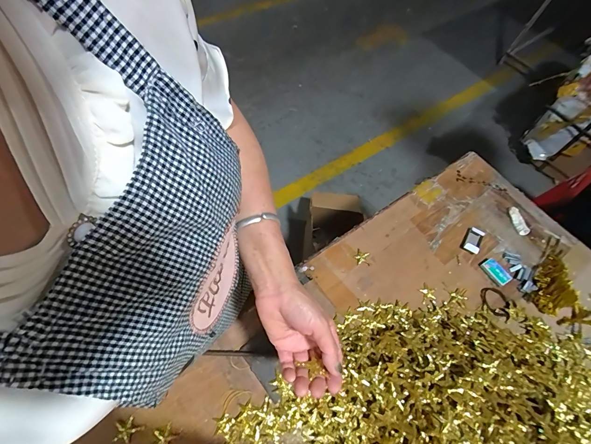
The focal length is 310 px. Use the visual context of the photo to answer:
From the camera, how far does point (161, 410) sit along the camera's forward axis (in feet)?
1.519

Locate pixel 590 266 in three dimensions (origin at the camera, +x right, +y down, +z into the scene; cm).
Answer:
(60.0, 9.1, 63.1)

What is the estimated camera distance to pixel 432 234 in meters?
0.653

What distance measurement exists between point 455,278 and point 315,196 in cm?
84.5

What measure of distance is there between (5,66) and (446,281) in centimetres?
65.1

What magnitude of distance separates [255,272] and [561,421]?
1.345 ft

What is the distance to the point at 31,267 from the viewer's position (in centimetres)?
15.8

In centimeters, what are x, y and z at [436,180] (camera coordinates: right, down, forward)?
(32.8, -9.6, 71.9)

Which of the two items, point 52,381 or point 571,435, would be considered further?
point 571,435

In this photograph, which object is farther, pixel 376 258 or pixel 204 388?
pixel 376 258

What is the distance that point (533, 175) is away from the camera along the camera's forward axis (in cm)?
176.0

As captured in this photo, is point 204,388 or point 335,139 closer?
point 204,388

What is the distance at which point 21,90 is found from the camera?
151 millimetres

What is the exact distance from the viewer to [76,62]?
0.550 ft

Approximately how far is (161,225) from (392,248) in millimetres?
518

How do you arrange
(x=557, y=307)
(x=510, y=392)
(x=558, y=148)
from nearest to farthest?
(x=510, y=392)
(x=557, y=307)
(x=558, y=148)

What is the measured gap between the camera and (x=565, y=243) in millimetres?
662

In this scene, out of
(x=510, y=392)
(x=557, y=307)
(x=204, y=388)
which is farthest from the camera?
(x=557, y=307)

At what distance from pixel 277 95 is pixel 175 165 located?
201.4 centimetres

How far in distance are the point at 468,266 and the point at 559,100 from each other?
1.331m

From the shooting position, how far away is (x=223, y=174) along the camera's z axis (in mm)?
246

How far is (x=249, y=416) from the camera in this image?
0.465 metres

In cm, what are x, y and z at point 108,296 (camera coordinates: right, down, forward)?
(-11.5, 4.5, 19.0)
